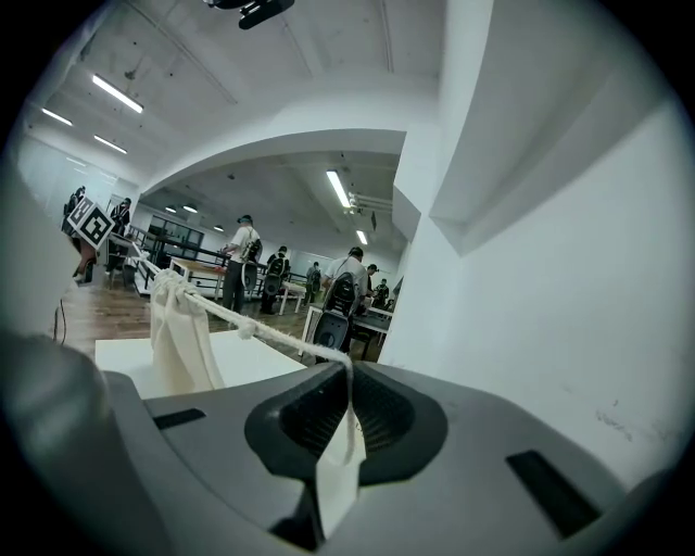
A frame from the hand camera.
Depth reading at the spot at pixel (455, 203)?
0.50 metres
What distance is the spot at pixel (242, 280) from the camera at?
2.52 metres
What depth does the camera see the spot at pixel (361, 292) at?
1.85 metres
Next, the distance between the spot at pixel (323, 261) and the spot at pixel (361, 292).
3.70 metres
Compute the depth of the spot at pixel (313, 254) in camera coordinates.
5.44 metres
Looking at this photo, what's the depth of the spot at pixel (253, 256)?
2.60 metres
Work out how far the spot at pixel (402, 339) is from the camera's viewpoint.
0.60 metres
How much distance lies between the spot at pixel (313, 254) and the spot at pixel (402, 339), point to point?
5.16 metres
